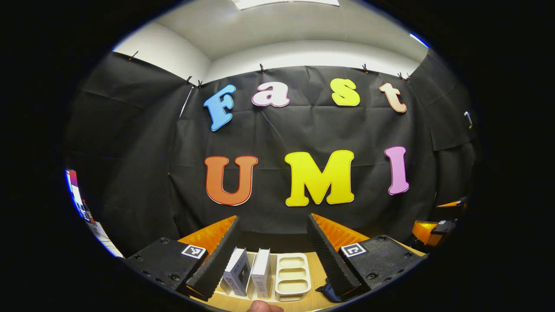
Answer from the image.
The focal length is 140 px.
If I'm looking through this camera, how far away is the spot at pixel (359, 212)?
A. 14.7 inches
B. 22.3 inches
B
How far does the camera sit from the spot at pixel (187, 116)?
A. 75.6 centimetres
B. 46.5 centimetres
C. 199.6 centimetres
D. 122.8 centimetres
A
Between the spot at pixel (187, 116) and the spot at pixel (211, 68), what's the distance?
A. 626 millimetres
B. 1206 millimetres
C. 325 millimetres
B
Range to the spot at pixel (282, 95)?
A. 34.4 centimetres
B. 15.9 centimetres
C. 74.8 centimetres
C
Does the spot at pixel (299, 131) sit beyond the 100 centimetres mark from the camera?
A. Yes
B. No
B
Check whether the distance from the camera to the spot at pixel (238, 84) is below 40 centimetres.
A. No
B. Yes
A
